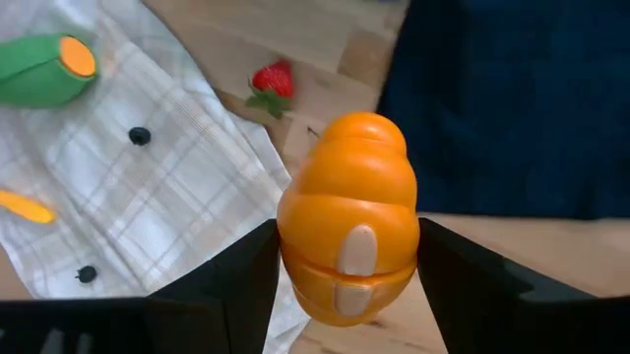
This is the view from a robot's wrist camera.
Q1. With depth held fixed, what translation aligns the gripper with the strawberry at (x=273, y=83), in mm?
A1. Move the gripper 45 mm left and 39 mm up.

Q2. With depth held fixed, what translation aligns the gripper with the dark navy cloth at (x=512, y=108), in mm?
A2. Move the gripper 127 mm right and 21 mm up.

Q3. Tool tip moves 200 mm along its heading. Still short of the strawberry at (x=273, y=83) afterwards?
A3. No

Q4. What's the remaining forward stroke to the dark navy cloth at (x=512, y=108), in mm?
A4. Estimated 138 mm.

